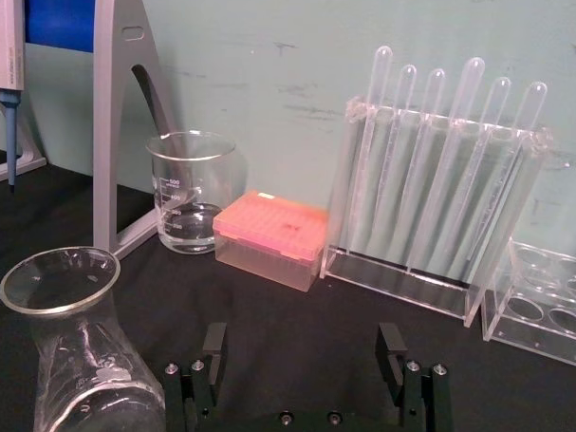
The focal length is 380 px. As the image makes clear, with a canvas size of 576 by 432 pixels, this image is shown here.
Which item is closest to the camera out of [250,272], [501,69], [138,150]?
[501,69]

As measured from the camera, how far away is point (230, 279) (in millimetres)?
389

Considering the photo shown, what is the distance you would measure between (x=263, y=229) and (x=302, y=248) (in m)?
0.048

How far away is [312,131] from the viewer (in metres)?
0.406

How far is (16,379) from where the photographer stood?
0.270 metres

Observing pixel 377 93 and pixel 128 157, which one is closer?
pixel 377 93

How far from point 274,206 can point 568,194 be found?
28.5cm

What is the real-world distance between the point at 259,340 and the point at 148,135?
318mm

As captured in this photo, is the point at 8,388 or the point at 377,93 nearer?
the point at 8,388

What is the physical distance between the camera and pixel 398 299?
1.253 feet

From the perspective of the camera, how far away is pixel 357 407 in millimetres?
276

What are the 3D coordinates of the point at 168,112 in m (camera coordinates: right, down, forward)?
(-0.135, -0.117, 0.420)

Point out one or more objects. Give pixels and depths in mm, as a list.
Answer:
- back wall (288, 130): 417 mm

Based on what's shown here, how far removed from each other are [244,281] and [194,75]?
244mm

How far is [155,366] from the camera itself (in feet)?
0.961

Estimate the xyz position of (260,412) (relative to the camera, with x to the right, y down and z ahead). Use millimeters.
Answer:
(-20, 141, 267)

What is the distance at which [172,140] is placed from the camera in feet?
1.393

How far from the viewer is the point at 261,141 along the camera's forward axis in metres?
0.436
